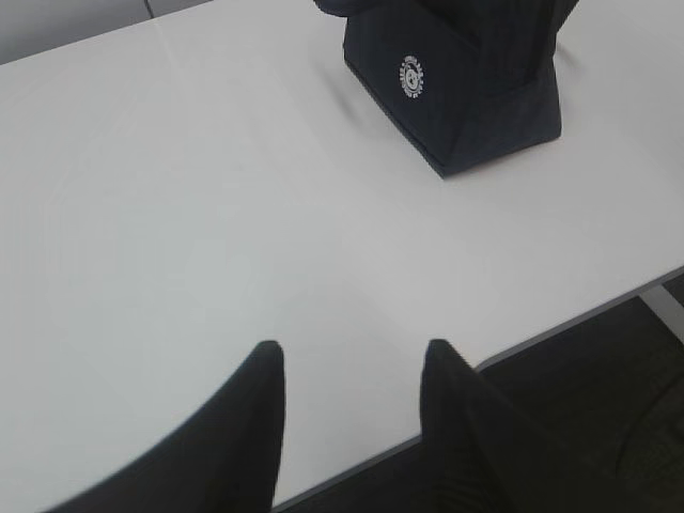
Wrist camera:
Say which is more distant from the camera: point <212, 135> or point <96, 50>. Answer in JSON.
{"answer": "point <96, 50>"}
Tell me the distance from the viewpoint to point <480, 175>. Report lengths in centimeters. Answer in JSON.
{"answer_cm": 46.3}
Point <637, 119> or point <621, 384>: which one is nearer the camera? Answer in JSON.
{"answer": "point <637, 119>"}
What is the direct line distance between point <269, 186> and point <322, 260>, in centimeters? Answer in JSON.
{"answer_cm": 9.8}
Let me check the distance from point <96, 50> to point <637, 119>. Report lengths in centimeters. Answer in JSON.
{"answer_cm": 59.4}
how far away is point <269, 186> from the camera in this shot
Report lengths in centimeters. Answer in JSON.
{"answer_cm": 47.8}
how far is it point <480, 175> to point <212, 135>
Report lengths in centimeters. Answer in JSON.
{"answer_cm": 26.4}
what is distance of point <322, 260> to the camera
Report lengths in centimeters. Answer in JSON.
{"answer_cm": 42.4}
